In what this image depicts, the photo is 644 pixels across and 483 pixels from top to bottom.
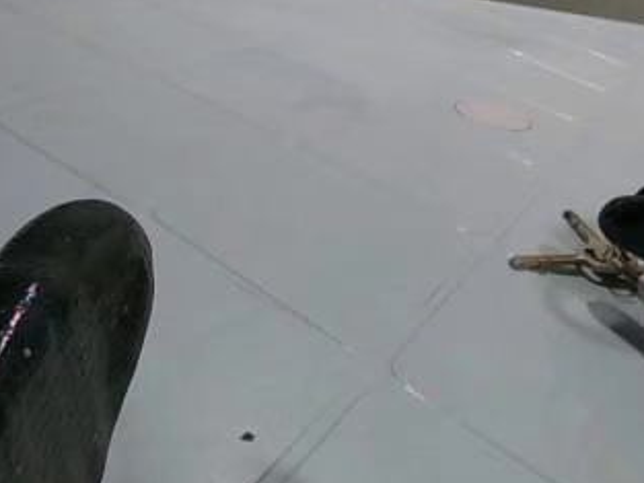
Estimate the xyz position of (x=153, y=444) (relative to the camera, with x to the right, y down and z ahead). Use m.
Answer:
(-0.043, 0.052, 0.220)

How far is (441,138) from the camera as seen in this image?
18.56 inches

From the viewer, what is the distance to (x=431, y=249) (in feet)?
1.138

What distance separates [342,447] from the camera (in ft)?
0.764

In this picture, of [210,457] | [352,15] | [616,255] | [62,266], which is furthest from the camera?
[352,15]

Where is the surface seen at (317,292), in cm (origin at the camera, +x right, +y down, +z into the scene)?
(-0.1, 1.8, 30.1)

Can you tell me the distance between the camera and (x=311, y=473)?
22.1cm

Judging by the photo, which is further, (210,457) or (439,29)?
(439,29)

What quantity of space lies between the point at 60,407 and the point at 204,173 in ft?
0.990

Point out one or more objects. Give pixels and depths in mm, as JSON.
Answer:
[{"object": "keys", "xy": [581, 257], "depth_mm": 356}]

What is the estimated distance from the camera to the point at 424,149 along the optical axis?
0.453m

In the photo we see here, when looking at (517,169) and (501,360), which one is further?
(517,169)

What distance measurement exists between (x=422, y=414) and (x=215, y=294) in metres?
0.082

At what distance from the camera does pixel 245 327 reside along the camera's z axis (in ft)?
0.896

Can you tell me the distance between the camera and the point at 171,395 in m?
0.237

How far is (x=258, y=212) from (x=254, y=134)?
0.290 feet

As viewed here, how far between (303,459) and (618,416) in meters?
0.109

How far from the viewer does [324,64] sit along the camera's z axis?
1.848 ft
